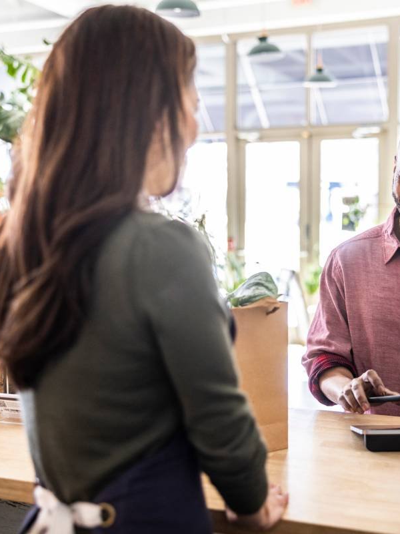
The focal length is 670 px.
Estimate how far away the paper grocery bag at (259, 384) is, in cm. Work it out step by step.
Opposite edges: (264, 299), (270, 452)
Real size ≈ 30.8 cm
Size in pixels = √((270 - 264)² + (452 - 299)²) = 153 px
Depth = focal length × real size / size in pixels = 670 × 30.8 / 153 = 134.9 cm
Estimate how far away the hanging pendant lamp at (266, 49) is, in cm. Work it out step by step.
Opposite edges: (257, 38), (282, 55)
Real size ≈ 27.0 cm
Size in pixels = √((282 - 257)² + (55 - 38)²) = 30 px
Depth = focal length × real size / size in pixels = 670 × 27.0 / 30 = 603.0 cm
